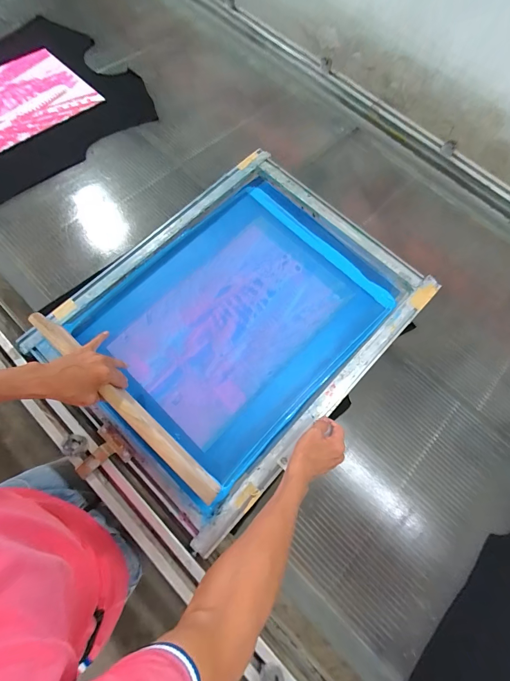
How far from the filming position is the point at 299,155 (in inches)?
39.41

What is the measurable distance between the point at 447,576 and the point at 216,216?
0.903 m

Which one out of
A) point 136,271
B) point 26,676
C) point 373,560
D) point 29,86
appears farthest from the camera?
point 29,86

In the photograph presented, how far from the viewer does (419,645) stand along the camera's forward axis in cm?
55.3

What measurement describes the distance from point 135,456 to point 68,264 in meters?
0.469

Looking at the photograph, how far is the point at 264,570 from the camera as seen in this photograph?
37.4 cm

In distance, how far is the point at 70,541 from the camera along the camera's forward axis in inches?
15.47

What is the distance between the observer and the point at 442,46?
4.082 feet

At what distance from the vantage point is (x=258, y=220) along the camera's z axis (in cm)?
79.1

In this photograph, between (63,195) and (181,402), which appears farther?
(63,195)

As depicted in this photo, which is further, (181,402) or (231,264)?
(231,264)

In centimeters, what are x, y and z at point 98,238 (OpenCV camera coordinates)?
(-66.4, -43.1, 132.4)

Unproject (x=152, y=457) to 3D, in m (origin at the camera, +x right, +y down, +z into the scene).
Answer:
(-0.194, 0.221, 0.591)

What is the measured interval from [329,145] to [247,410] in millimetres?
872

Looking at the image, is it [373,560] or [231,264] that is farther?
[231,264]

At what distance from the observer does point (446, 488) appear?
0.647 metres

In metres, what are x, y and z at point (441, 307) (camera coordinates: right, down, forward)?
(0.461, -0.081, 0.769)

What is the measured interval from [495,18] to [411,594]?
5.925ft

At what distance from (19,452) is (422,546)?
1.374m

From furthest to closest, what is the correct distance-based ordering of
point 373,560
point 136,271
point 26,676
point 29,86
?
point 29,86 > point 136,271 > point 373,560 > point 26,676

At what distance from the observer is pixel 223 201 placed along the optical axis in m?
0.786

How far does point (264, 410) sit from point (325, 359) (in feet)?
0.568

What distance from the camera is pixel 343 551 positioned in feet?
1.941
